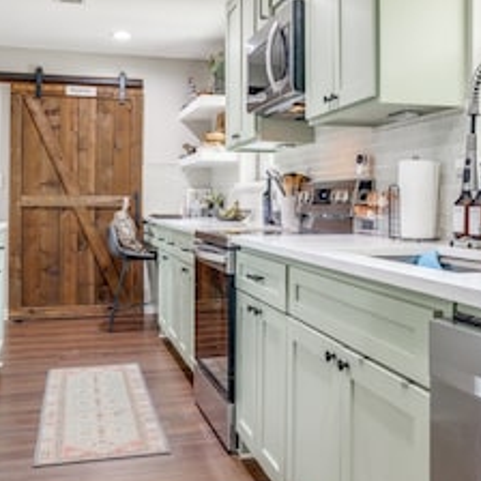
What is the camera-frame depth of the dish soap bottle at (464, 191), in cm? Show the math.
Edges: (467, 155), (459, 237)
Actual size across the line of sight ≈ 24.8 cm
Size in the image = sqrt((467 - 459)^2 + (237 - 155)^2) = 82 px
Focal length ≈ 670 px
Distance = focal length * actual size / size in the image = 670 * 24.8 / 82 = 202.6 cm
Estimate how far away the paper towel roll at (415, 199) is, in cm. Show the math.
Edges: (418, 158), (418, 240)
Actual size across the line of sight ≈ 30.3 cm
Size in the image = 240 - 158 = 82 px
Distance = focal length * actual size / size in the image = 670 * 30.3 / 82 = 247.6 cm
